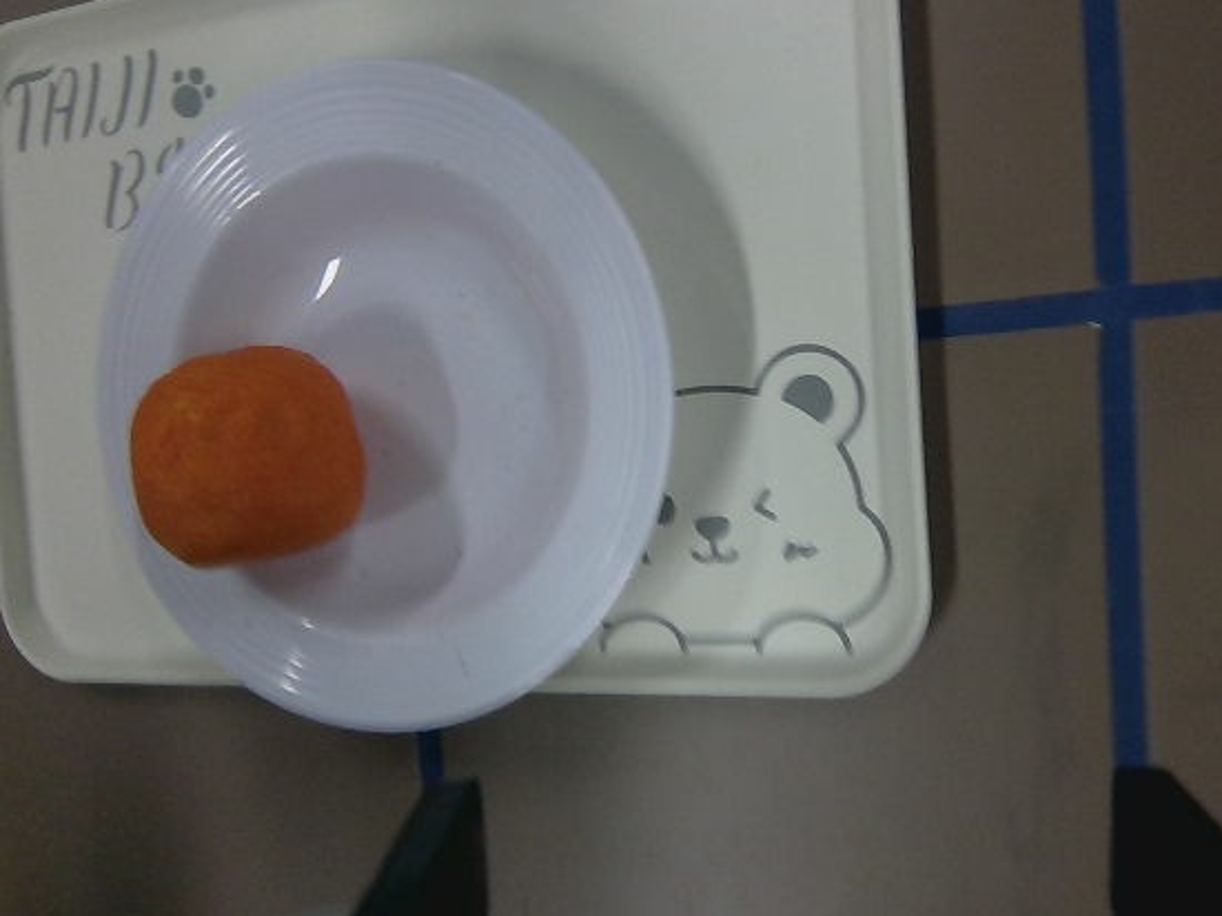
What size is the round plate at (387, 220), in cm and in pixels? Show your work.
Physical size ≈ 22.1 cm
Edge pixels: (387, 63), (387, 728)
Size in pixels = 728 - 63 = 665 px
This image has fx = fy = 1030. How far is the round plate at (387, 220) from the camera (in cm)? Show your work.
Depth = focal length · physical size / size in pixels = 1030 · 22.1 / 665 = 34.2 cm
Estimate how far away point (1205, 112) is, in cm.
29.1
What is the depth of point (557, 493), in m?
0.340
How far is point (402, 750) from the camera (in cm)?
38.5
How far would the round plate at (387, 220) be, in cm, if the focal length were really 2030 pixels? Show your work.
Depth = focal length · physical size / size in pixels = 2030 · 22.1 / 665 = 67.5 cm
